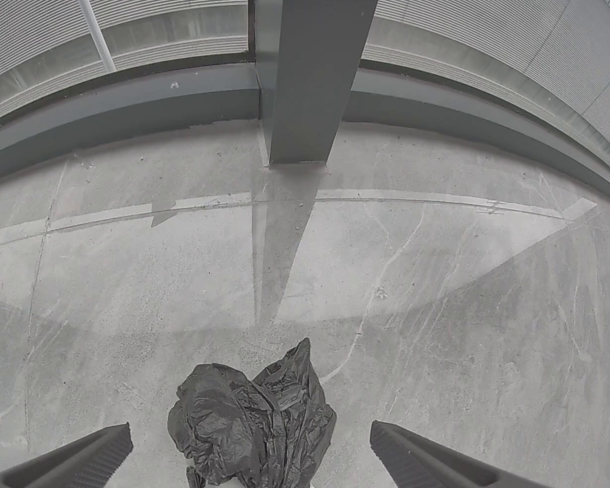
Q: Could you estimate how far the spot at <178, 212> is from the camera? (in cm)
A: ~25.4 cm
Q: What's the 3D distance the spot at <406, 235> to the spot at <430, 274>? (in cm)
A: ~5.1 cm
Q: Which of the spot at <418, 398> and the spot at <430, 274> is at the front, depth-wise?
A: the spot at <418, 398>
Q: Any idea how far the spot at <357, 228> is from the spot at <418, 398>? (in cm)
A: ~18.2 cm
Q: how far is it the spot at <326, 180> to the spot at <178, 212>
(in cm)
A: ~17.2 cm
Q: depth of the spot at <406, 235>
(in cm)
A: ~29.7 cm
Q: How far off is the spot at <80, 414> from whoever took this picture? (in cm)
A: ~13.9 cm
